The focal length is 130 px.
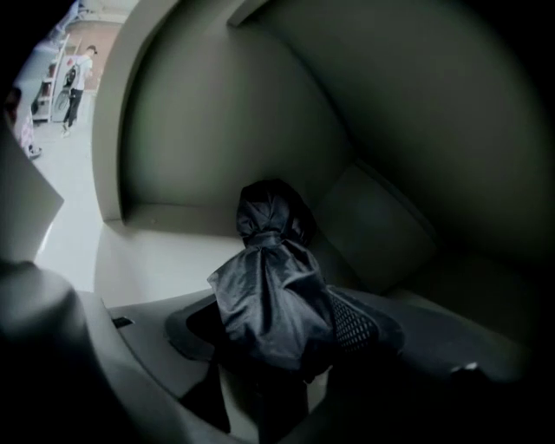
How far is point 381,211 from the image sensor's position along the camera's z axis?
240mm

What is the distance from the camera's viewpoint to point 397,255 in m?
0.22

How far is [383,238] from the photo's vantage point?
0.24 m

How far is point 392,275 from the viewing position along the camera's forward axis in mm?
225

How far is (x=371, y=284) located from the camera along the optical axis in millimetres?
247
